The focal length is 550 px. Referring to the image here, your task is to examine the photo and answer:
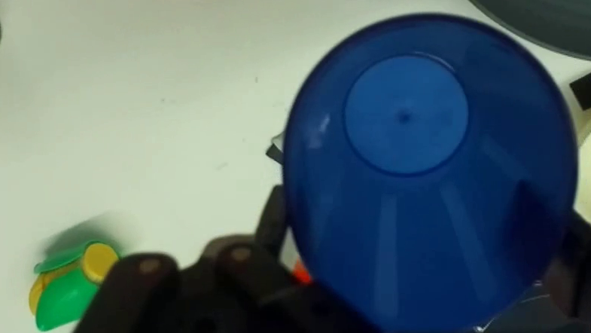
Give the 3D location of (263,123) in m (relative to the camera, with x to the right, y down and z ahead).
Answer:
(-0.020, -0.027, 0.345)

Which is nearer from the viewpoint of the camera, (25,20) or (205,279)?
(205,279)

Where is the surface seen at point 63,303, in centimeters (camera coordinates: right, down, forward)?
(-15.0, 8.8, 36.3)

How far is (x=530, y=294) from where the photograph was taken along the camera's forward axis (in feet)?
1.144

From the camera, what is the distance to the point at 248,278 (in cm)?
11.2

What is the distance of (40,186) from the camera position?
380 mm

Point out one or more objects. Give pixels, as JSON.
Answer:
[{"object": "blue cup", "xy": [406, 114]}]

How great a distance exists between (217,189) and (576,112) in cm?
22.7

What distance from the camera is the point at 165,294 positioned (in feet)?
0.352

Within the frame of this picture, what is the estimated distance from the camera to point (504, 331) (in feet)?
1.177

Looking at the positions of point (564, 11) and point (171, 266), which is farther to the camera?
point (564, 11)

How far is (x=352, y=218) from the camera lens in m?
0.155

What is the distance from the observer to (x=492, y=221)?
151 millimetres

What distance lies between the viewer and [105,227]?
1.280ft

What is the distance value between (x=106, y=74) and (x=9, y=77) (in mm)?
64

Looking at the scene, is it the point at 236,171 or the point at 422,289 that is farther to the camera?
the point at 236,171

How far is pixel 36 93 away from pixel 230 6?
14.0 cm

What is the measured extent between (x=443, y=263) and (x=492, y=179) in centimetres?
2.7
